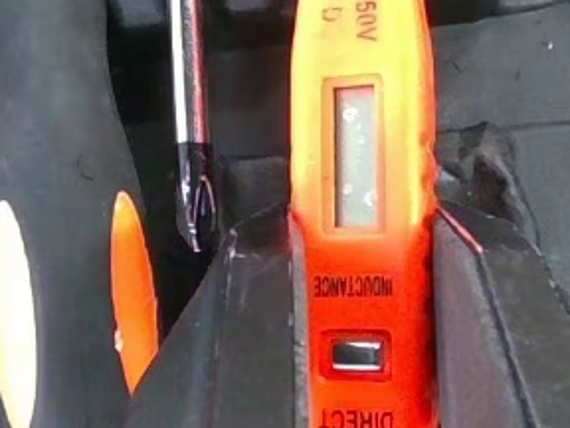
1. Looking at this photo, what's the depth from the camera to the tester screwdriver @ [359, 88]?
I'd estimate 9.2cm.
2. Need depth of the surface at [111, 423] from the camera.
Around 9.7cm.
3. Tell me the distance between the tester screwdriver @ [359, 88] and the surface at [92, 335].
I get 4.5cm.
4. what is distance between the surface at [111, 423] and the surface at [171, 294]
I get 2.1cm.
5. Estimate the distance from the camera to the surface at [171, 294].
I'd say 11.2cm.
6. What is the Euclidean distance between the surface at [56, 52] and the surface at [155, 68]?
Somewhere around 1.4cm.
